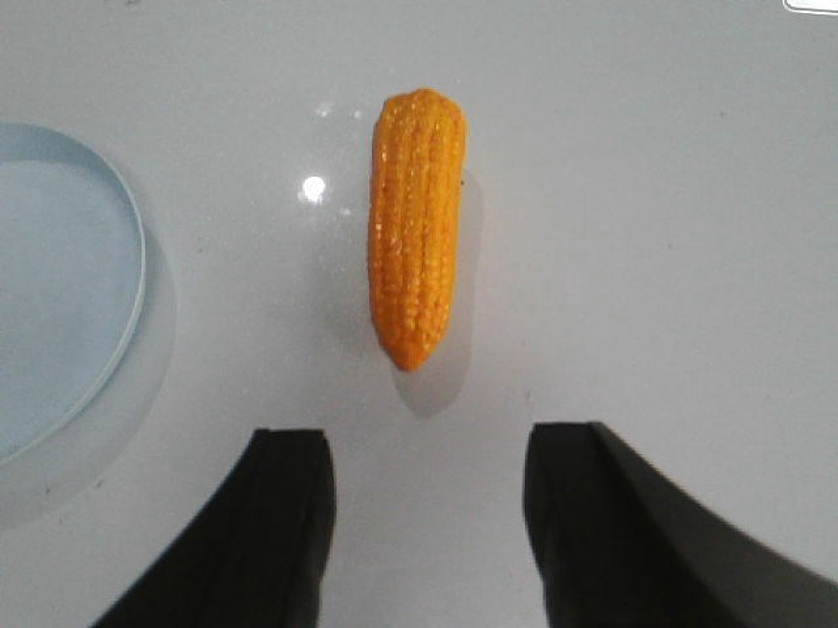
Operator: Sharing only one half of the picture, right or left, which half would mostly show the plate seen at (71, 228)?
a: left b: right
Robot: a: left
Operator: If the plate seen at (71, 228) slid sideways at a constant speed, which way, left or right, would get it out of the photo sooner?
a: right b: left
Robot: b: left
